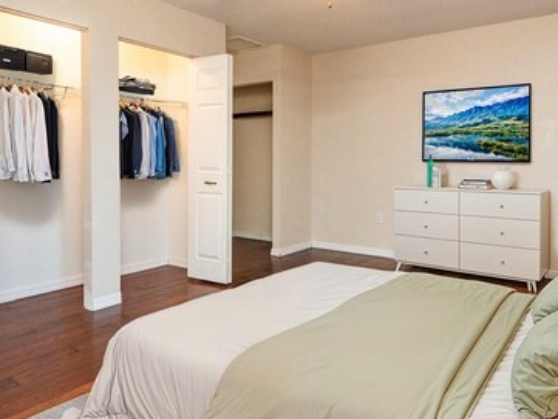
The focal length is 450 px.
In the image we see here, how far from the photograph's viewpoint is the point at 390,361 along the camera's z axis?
153 centimetres

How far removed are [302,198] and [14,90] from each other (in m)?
3.31

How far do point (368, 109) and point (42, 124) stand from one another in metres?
3.41

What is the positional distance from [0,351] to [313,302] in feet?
6.55

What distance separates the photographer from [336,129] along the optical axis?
5579 mm

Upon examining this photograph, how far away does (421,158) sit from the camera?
4.89 m

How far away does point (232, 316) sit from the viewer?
1.99 m

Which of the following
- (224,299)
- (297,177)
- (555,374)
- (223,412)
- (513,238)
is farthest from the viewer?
(297,177)

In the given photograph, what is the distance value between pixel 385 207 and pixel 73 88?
3465mm

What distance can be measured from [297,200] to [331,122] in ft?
3.50

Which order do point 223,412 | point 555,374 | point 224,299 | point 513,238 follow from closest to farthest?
point 555,374, point 223,412, point 224,299, point 513,238

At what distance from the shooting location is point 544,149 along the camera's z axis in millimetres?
4165

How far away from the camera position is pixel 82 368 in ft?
8.71

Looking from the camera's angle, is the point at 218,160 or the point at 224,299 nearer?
the point at 224,299

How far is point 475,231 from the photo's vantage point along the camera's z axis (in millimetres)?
4163

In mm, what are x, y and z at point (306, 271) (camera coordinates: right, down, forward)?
(175, 363, 2732)

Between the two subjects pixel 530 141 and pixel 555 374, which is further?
pixel 530 141

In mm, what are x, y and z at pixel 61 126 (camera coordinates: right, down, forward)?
(-1909, -750, 4036)

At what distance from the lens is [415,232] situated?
4.55 meters

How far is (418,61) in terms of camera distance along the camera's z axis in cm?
481

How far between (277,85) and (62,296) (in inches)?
124

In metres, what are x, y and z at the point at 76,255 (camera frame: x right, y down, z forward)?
(-1.85, 0.41, 4.29)

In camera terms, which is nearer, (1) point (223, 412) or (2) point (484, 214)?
(1) point (223, 412)
